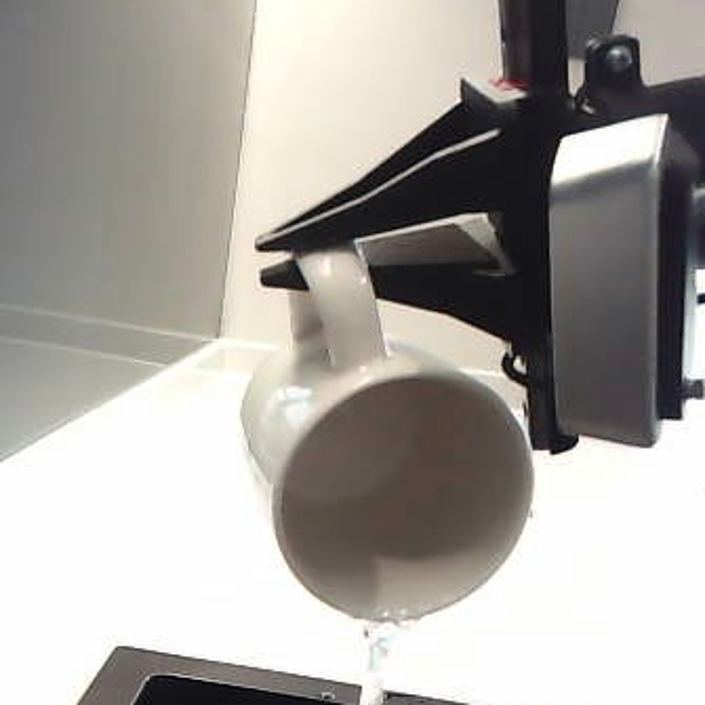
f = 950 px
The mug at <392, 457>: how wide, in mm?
Around 110 mm.
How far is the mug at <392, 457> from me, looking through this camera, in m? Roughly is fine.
Around 0.35 m.
